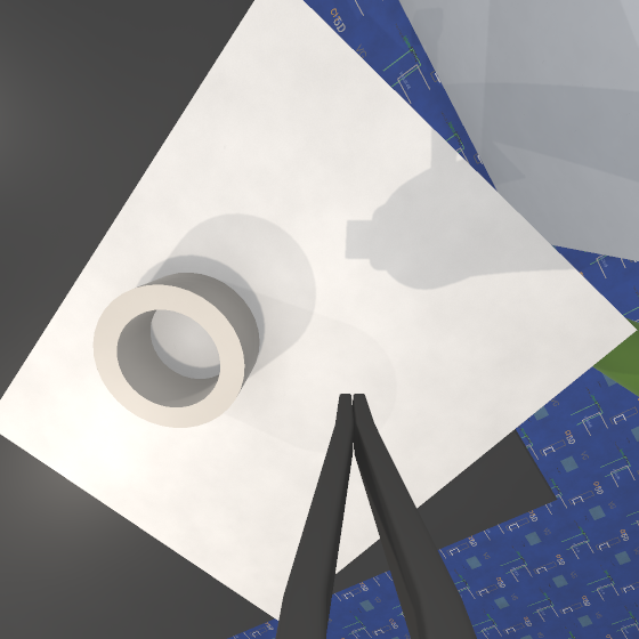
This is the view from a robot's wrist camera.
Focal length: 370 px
Prompt: Judging from the image, how far is the surface at [55, 589] from the surface at [35, 427]? Report lengths in centimeters.
Response: 21.4

Prompt: I want to know how far the surface at [35, 427] is from the camera. Report lengths in centimeters.
Response: 35.0

Prompt: camera to the surface at [445, 183] distance pls
Report lengths in centimeters.
Response: 26.3

